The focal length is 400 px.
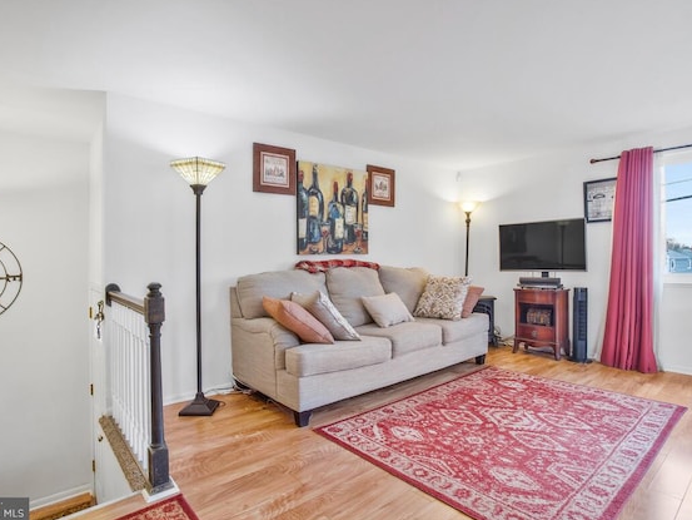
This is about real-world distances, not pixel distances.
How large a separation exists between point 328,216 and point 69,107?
7.46 feet

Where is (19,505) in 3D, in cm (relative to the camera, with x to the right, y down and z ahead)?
(-175, 131, 215)

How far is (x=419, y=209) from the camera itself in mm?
5018

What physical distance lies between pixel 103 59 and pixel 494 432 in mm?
3219

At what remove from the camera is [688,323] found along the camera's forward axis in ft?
12.2

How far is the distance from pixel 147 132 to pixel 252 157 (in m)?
0.85

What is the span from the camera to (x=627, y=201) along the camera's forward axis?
12.8 feet

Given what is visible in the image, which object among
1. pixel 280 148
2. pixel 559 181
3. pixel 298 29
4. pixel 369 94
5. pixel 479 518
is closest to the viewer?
pixel 479 518

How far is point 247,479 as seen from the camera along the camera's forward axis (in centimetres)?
198

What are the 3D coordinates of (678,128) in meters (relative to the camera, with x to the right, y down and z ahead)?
(3.06, -1.21, 3.72)

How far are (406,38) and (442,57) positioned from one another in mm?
328

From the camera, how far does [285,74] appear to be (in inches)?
101

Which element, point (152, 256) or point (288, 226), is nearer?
point (152, 256)

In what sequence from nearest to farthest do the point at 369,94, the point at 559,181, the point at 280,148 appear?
the point at 369,94, the point at 280,148, the point at 559,181

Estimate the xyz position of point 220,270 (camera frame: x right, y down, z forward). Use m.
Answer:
(-1.04, 0.08, 3.32)

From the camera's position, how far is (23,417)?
3.61 m

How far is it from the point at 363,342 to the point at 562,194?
311 cm

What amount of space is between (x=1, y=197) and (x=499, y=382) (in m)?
4.64

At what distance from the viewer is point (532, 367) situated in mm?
3950

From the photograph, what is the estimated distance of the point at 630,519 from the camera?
169 cm

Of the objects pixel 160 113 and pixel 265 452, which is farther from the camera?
pixel 160 113

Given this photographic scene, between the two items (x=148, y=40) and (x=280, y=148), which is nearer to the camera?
(x=148, y=40)

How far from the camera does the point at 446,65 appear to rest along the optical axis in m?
2.47
